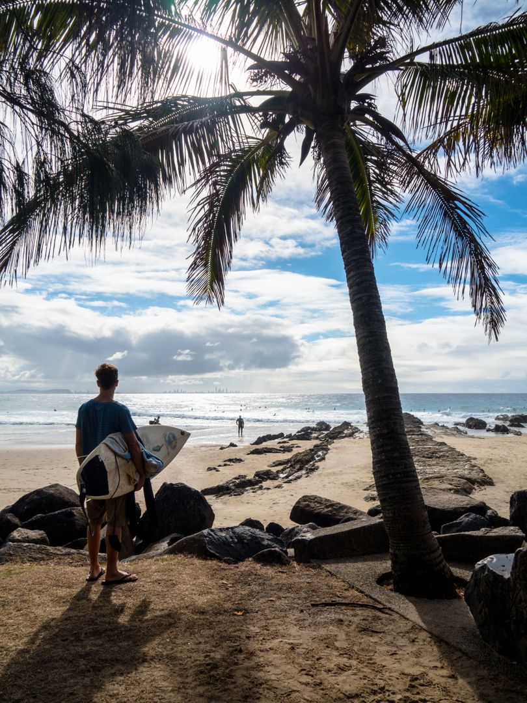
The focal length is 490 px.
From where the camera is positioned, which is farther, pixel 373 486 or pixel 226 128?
pixel 373 486

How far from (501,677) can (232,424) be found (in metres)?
45.7

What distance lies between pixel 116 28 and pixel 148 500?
3896 millimetres

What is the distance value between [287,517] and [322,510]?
6.88ft

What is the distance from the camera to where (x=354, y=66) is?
4996 millimetres

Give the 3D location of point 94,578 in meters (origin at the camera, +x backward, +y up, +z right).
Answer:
(-4.38, -2.02, -1.51)

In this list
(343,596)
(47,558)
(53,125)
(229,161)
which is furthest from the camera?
(229,161)

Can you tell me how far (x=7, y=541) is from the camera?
6344 mm

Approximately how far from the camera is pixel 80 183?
354 centimetres

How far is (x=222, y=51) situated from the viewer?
555cm

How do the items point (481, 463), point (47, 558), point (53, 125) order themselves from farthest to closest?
point (481, 463) > point (47, 558) > point (53, 125)

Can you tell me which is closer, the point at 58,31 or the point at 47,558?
the point at 58,31

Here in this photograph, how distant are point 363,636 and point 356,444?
827 inches

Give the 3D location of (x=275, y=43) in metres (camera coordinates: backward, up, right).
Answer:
(-6.02, 3.77, 0.15)

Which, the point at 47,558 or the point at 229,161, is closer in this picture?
the point at 47,558

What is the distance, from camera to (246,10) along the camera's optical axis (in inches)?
187

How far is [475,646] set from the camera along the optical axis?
2938mm

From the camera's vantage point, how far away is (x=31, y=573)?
15.3 feet

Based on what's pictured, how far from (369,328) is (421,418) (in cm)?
5000

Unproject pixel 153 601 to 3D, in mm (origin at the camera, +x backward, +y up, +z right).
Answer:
(-3758, -1910, -837)

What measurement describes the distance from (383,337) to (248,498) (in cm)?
911

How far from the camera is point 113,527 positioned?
4336mm

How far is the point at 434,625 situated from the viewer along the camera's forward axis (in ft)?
10.7
